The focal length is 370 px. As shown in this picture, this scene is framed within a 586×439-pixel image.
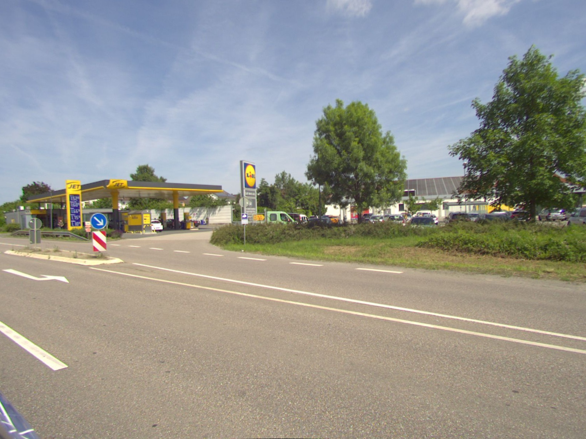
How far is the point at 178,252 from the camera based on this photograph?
19150 millimetres

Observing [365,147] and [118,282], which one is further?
[365,147]

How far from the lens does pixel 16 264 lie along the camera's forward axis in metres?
14.2

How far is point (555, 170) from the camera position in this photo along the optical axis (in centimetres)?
1809

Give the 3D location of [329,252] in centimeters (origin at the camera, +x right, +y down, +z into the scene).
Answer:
(176, 153, 1752)

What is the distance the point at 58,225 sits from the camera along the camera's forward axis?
158ft

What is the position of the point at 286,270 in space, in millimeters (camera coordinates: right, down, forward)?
(-218, 1549, 11378)

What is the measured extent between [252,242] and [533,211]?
15214 millimetres

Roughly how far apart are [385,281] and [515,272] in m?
3.75

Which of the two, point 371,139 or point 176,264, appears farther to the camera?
point 371,139

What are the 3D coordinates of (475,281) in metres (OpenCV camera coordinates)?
(4.28, 1.40, 8.64)

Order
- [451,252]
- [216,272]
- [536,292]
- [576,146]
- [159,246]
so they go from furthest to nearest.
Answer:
[159,246] > [576,146] > [451,252] > [216,272] > [536,292]

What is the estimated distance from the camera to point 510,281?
850 centimetres

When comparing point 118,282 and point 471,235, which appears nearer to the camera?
point 118,282

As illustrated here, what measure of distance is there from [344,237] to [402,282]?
11105 mm

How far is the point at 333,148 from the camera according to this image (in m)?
19.4

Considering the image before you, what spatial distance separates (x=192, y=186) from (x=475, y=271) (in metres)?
42.5

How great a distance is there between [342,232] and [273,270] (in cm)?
940

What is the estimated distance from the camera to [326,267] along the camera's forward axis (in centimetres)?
1189

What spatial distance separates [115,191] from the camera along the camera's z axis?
42.1 meters

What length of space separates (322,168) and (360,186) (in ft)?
7.54

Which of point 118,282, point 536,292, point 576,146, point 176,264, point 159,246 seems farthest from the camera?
point 159,246

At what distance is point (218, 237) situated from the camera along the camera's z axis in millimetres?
24302
